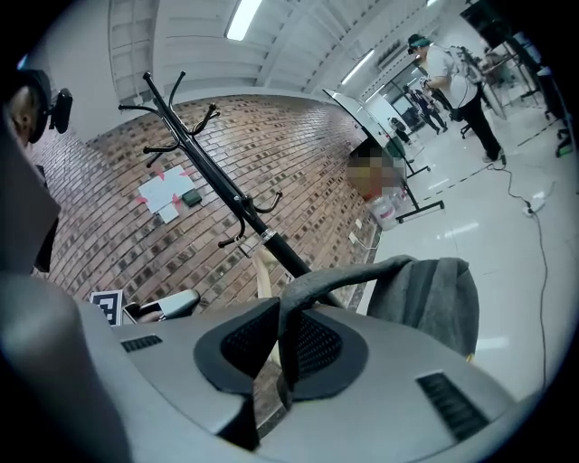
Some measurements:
what depth is point (342, 168) at
5.3 feet
How far away does point (217, 199) sit from the point where this was shot?
2.4 feet
Determine whether point (269, 108) or point (338, 160) is closer to the camera.
Point (269, 108)
